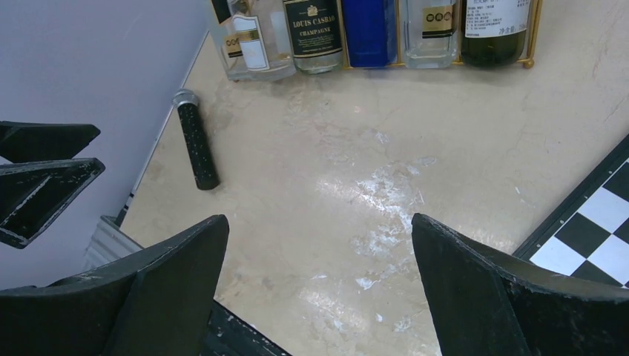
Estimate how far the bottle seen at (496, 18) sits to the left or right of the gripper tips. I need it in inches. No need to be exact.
Right: 8 inches.
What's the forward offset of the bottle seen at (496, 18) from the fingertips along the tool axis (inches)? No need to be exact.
Approximately 12 inches.
